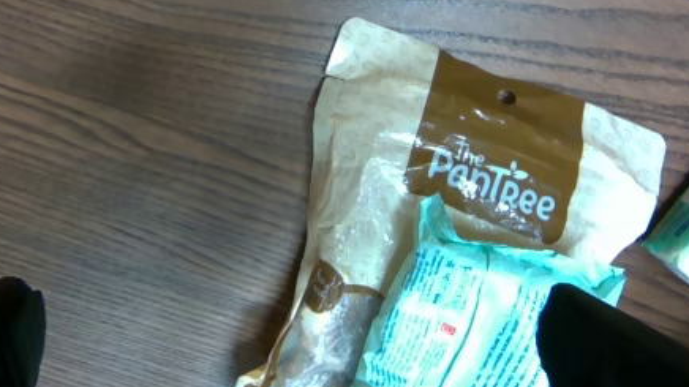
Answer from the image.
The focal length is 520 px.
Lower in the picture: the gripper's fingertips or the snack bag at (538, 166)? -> the gripper's fingertips
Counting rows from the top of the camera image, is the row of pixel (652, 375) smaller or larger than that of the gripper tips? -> larger
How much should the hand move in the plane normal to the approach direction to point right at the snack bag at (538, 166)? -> 105 mm right, then 34 mm down
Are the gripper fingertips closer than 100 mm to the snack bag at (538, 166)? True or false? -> false
